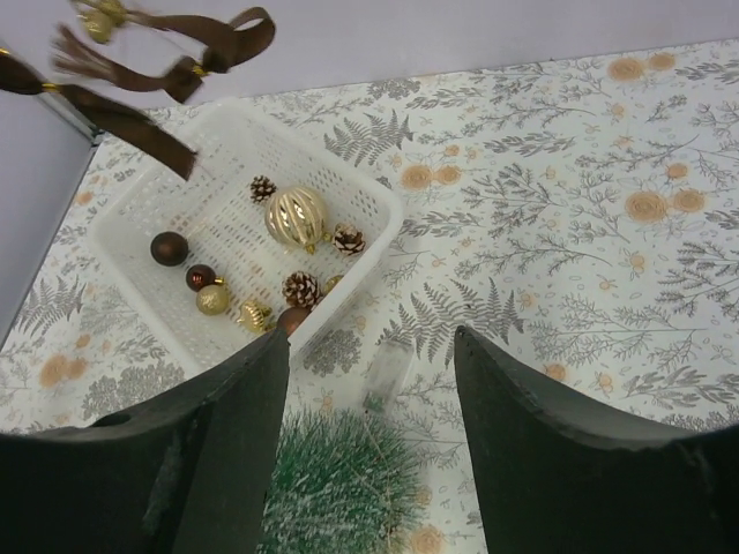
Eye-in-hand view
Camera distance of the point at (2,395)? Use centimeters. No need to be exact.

Roughly 63 centimeters.

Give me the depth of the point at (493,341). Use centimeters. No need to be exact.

About 47 centimeters from the camera.

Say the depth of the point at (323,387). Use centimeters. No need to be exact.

Somewhere near 50 centimeters.

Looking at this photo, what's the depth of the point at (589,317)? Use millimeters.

Maybe 450 millimeters.

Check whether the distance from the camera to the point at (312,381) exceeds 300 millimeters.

yes

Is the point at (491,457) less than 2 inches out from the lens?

no

